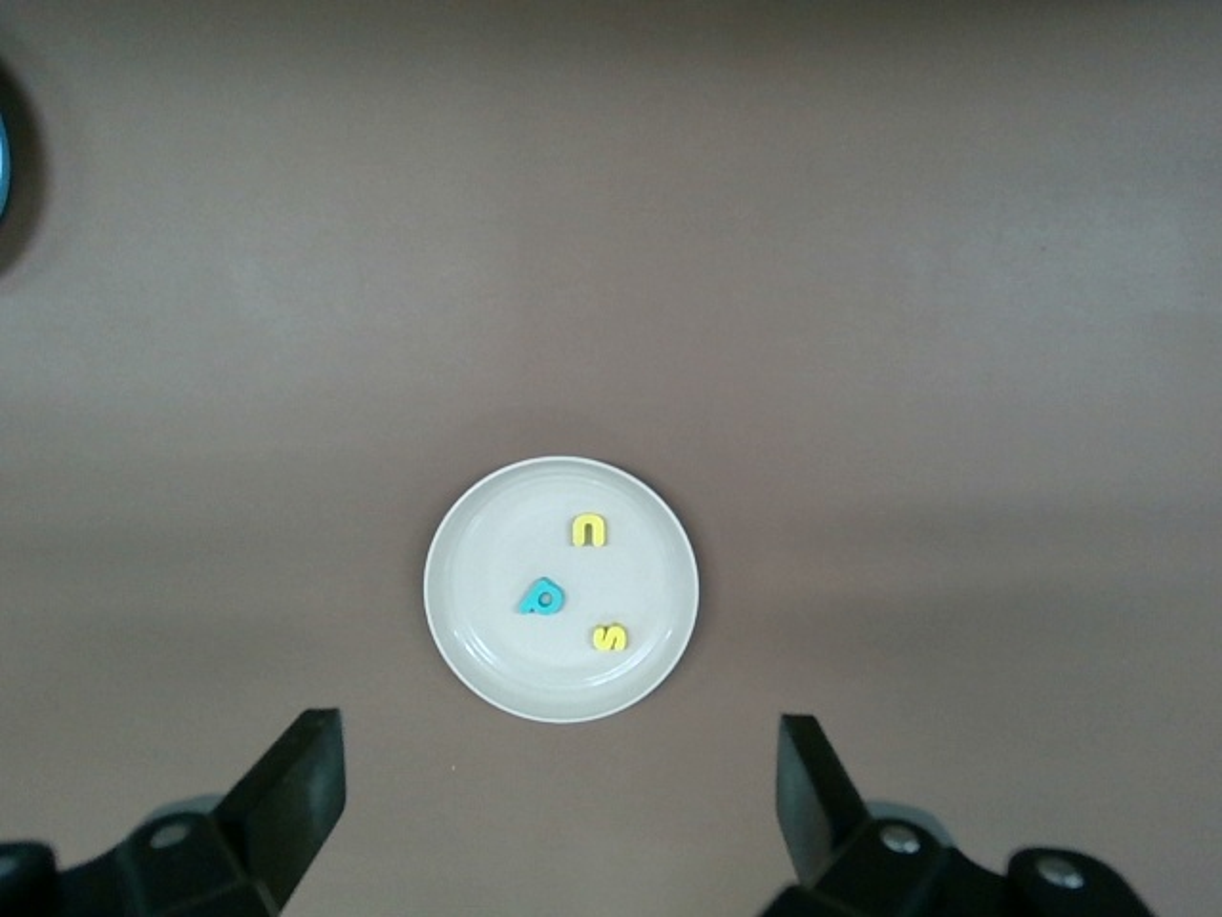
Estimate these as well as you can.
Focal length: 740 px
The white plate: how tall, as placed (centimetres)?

1.8 centimetres

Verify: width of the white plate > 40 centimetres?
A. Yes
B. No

B

